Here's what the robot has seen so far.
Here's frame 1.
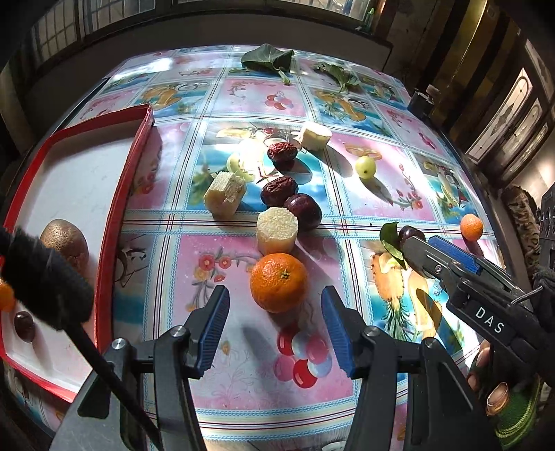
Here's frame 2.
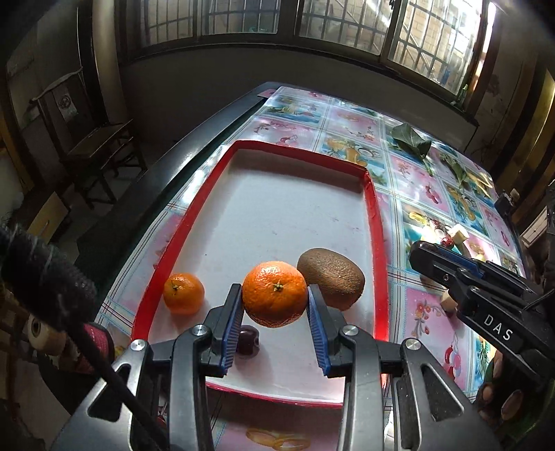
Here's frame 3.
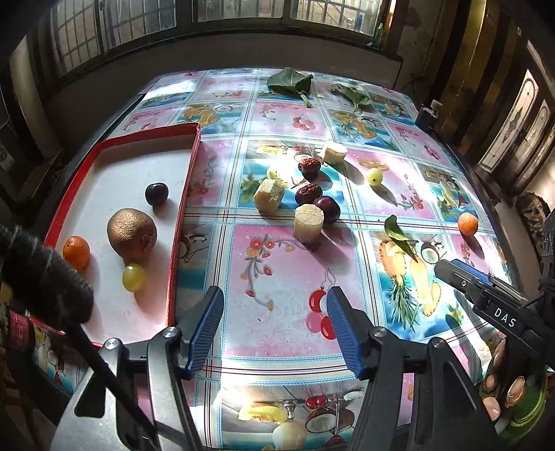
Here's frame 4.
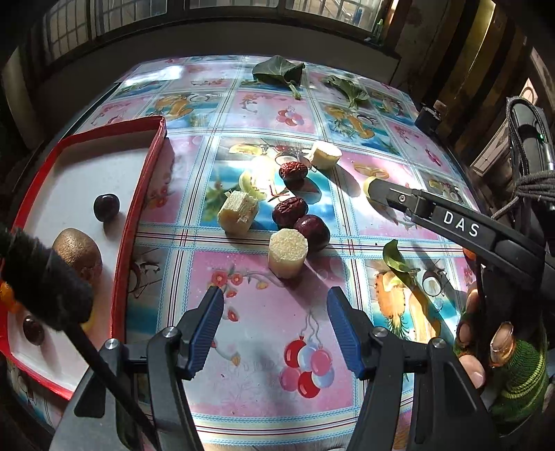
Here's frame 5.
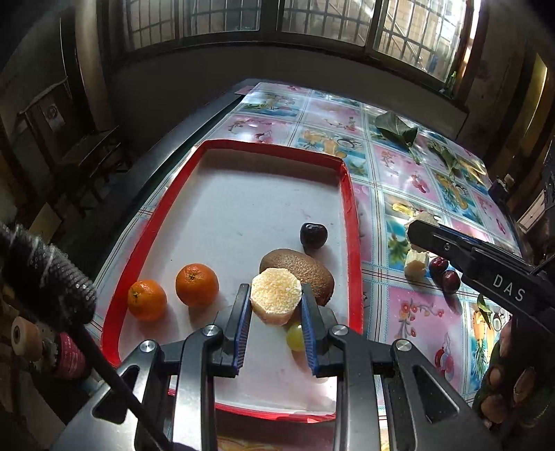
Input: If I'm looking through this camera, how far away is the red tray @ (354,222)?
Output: Close to 21.0 centimetres.
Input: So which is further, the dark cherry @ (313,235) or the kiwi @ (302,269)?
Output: The dark cherry is further away.
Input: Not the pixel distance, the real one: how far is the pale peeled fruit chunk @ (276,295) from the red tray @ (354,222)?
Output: Approximately 13.8 centimetres.
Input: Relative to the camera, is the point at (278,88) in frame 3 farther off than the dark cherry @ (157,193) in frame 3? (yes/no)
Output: yes
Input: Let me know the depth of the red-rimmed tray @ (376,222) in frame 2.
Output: It's roughly 23.1 centimetres from the lens.
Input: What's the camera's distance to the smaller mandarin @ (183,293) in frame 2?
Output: About 15.4 centimetres.
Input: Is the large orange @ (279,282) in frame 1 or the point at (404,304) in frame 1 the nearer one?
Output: It looks like the large orange @ (279,282) in frame 1 is nearer.
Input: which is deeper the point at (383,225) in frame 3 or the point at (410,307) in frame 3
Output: The point at (383,225) in frame 3, I'd say.
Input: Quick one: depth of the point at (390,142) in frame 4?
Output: Roughly 29.7 centimetres from the viewpoint.
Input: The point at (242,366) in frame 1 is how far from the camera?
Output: 11.6 centimetres or so.
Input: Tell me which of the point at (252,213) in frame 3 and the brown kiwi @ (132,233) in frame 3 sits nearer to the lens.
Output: The nearer one is the brown kiwi @ (132,233) in frame 3.
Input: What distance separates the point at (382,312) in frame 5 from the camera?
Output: That's 18.3 centimetres.
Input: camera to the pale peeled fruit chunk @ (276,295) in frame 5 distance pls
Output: Maybe 10.7 centimetres.
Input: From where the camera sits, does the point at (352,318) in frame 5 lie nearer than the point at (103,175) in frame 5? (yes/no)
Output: yes
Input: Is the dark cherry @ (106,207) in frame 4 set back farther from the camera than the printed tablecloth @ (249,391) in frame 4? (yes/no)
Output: yes
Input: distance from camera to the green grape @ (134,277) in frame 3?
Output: Somewhere near 15.3 centimetres.
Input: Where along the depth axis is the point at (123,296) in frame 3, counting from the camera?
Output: Looks like 16.0 centimetres.
